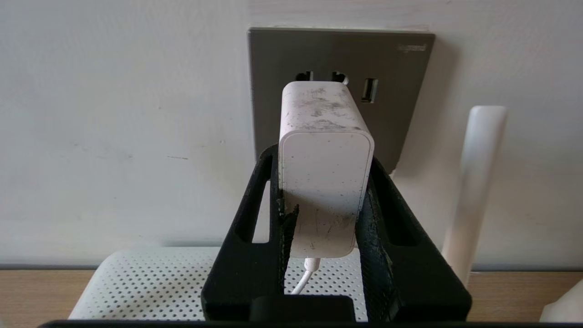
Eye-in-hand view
The breadth of the white adapter is about 3.0 cm.
Of the white router and the white adapter, the more remote from the camera is the white router.
The longest visible dimension of the white adapter is 7.1 cm.
